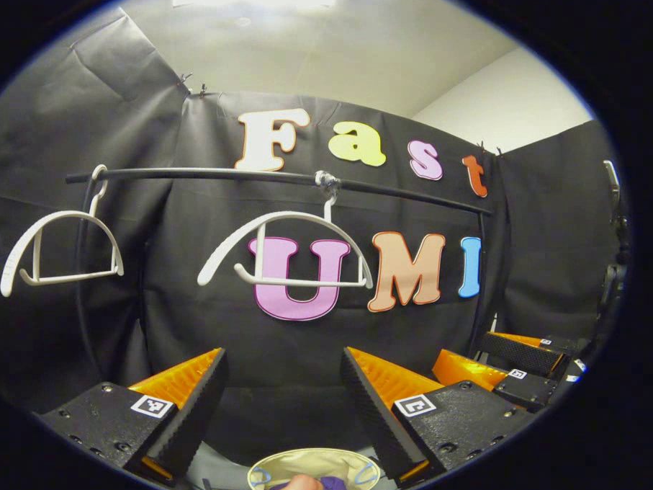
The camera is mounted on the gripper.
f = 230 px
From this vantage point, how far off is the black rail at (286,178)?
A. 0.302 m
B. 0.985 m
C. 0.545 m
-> A. 0.302 m
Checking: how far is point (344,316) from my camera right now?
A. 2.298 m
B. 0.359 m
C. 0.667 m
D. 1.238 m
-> C. 0.667 m
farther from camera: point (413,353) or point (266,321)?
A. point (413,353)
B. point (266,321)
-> A. point (413,353)
